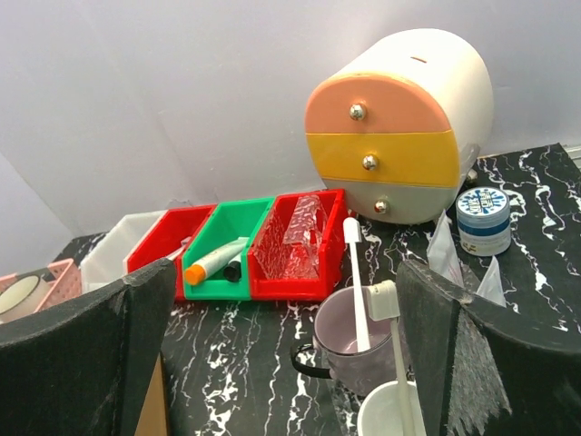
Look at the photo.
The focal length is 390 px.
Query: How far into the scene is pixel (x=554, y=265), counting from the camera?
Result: Depth: 18.2 in.
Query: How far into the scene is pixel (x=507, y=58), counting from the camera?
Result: Depth: 23.5 in.
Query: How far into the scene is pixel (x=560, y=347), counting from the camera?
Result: Depth: 2.4 in.
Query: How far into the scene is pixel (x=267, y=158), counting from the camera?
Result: Depth: 31.5 in.
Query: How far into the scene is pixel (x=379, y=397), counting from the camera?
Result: Depth: 12.6 in.
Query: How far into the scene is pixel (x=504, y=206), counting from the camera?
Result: Depth: 18.6 in.
